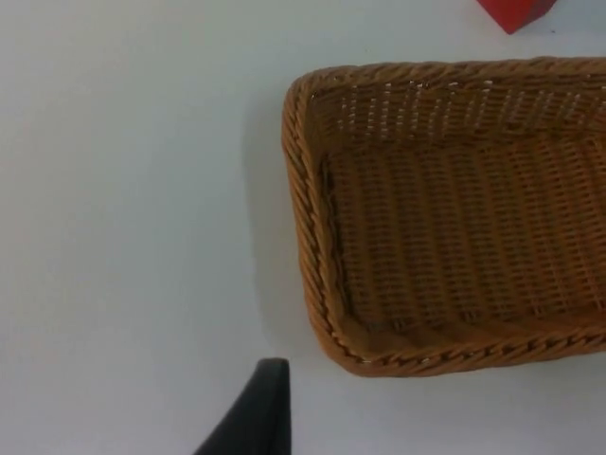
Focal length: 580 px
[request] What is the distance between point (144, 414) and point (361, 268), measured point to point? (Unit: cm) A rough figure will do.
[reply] about 16 centimeters
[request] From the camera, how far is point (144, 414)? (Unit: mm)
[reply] about 336 millimeters
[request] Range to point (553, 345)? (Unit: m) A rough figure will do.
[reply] about 0.33 meters
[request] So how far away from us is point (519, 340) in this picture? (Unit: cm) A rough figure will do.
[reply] about 32 centimeters
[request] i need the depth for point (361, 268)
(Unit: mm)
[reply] about 379 millimeters
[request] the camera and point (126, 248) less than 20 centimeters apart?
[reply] no
